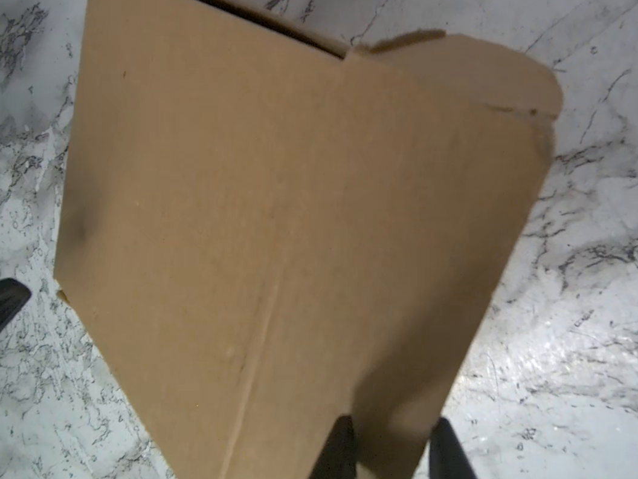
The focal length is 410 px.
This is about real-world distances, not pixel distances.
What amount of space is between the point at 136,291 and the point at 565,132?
17.1 centimetres

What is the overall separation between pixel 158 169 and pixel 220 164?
0.117ft

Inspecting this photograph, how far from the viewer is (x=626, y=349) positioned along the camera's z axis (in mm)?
142

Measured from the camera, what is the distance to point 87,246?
0.195m

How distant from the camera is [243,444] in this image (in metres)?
0.127

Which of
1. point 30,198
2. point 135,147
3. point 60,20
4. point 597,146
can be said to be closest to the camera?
point 597,146

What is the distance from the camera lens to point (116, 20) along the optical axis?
163mm

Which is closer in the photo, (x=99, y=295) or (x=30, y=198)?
(x=99, y=295)

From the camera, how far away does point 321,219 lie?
9.9 centimetres

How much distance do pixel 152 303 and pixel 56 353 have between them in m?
0.240

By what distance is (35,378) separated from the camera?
0.372 m

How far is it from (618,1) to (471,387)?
15.8 centimetres

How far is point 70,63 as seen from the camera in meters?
0.287

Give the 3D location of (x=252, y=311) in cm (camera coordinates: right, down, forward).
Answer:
(-1.7, 1.8, 11.8)

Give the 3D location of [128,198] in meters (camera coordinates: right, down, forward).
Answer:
(-0.069, -0.015, 0.168)

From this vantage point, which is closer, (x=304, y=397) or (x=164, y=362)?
(x=304, y=397)

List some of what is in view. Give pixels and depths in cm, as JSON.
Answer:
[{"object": "box", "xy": [271, 207], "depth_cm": 11.2}]

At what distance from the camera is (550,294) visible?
0.154 meters
